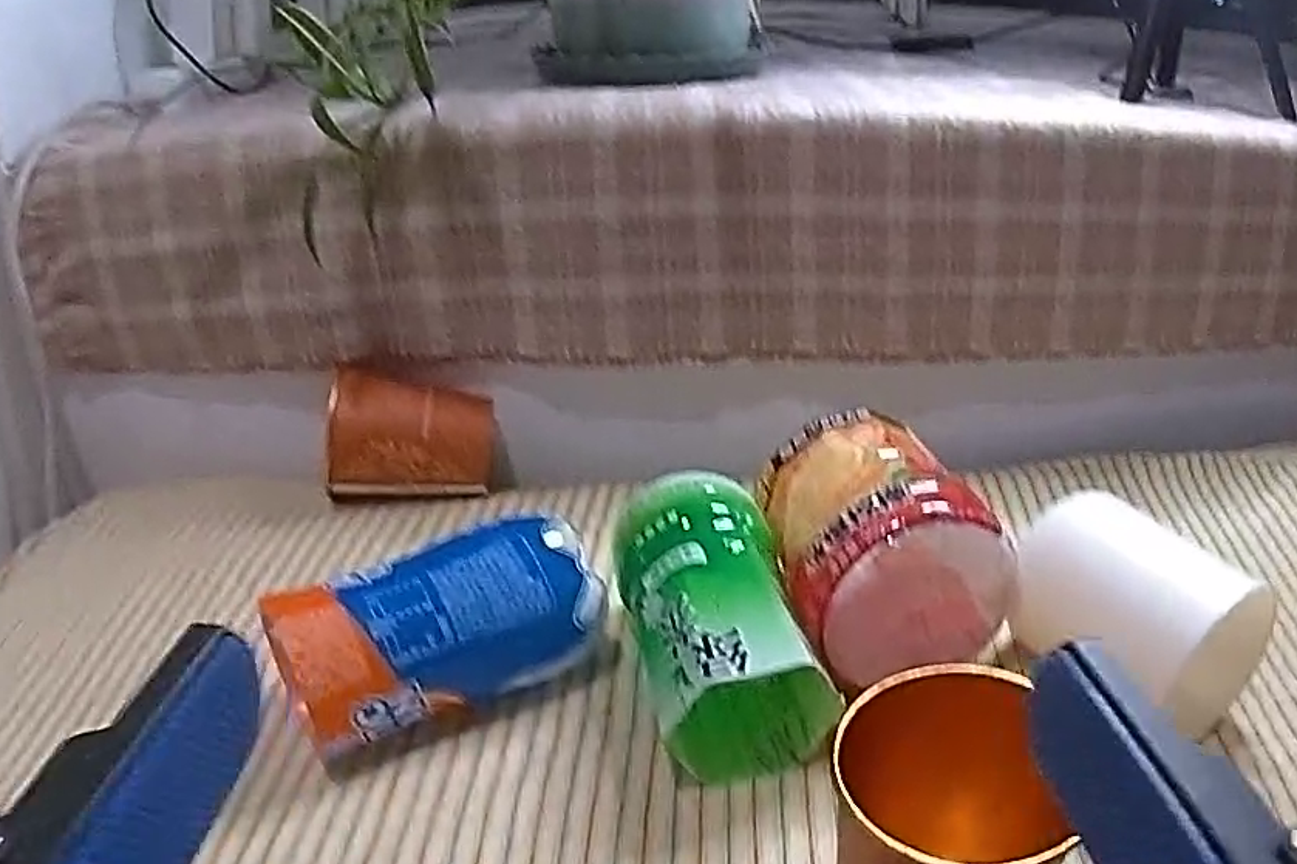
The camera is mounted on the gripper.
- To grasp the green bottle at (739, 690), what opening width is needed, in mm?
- 55 mm
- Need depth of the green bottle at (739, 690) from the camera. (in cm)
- 29.0 cm
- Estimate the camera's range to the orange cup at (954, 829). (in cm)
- 25.0 cm
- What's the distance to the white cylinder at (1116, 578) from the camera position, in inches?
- 12.0 in
